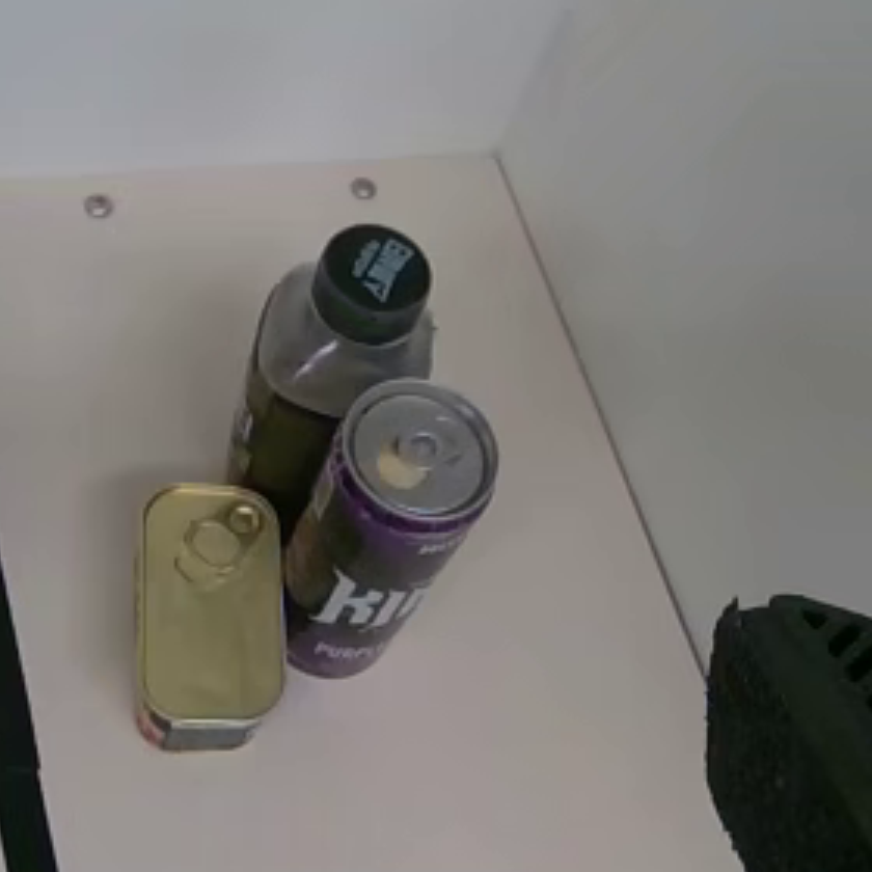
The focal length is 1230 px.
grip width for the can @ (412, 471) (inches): 2
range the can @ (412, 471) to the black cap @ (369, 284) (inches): 3
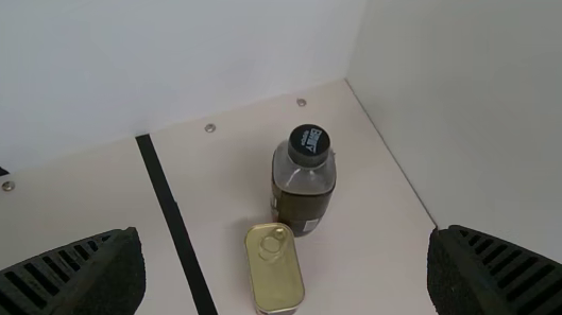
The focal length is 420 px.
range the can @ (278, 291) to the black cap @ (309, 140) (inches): 6
